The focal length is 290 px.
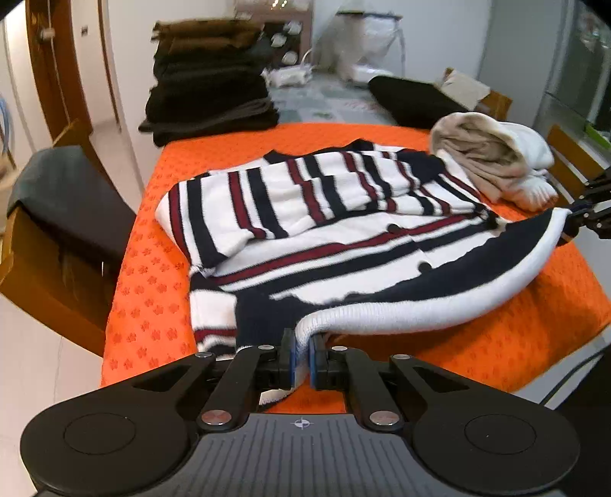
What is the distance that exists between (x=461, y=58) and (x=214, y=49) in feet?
4.648

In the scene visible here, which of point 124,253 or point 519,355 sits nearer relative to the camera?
point 519,355

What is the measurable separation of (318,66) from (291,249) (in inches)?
41.87

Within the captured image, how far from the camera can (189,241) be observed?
0.934 feet

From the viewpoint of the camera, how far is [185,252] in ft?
0.933

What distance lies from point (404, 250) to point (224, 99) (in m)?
0.440

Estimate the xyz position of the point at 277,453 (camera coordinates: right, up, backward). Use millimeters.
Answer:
(-5, -38, -49)

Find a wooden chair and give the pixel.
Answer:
(32, 261)

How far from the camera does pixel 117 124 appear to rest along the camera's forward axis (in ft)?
8.192

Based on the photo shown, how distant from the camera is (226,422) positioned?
58 millimetres

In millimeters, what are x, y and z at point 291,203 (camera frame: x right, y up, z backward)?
(-13, 77, -345)

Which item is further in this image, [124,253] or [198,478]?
[124,253]

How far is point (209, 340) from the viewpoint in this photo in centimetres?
24.0

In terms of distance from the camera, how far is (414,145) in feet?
1.809

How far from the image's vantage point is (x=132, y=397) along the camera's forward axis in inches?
2.42

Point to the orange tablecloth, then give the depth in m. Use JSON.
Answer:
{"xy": [152, 275], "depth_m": 0.294}

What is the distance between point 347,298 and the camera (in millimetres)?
282

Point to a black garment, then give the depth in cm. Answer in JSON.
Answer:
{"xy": [412, 99], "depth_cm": 60.6}

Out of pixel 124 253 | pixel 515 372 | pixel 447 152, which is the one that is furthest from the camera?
pixel 447 152

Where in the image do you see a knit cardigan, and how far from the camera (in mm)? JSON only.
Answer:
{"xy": [328, 237], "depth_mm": 337}

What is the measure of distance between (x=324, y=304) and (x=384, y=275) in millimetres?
81
